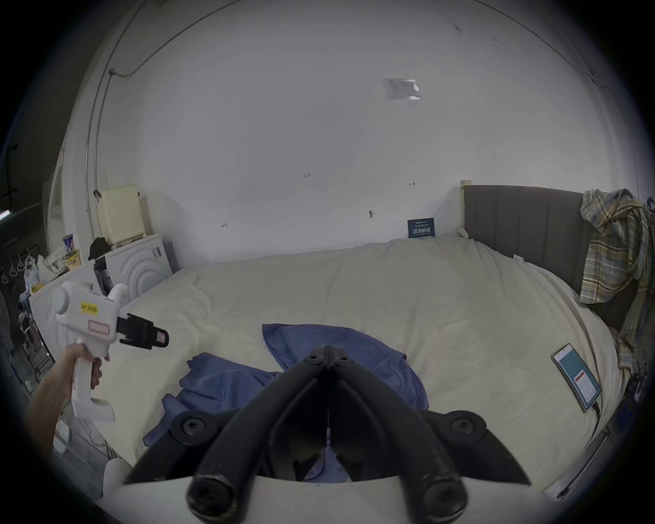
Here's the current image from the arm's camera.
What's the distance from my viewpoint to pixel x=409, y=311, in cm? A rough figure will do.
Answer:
44 cm
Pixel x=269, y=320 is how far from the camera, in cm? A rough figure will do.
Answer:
51 cm
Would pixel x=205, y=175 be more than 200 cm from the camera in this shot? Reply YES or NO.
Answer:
NO
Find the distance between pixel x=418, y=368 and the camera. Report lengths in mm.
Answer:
288 mm
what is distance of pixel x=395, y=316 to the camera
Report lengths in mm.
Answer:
438 mm
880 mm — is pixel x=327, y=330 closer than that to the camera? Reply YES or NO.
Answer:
YES
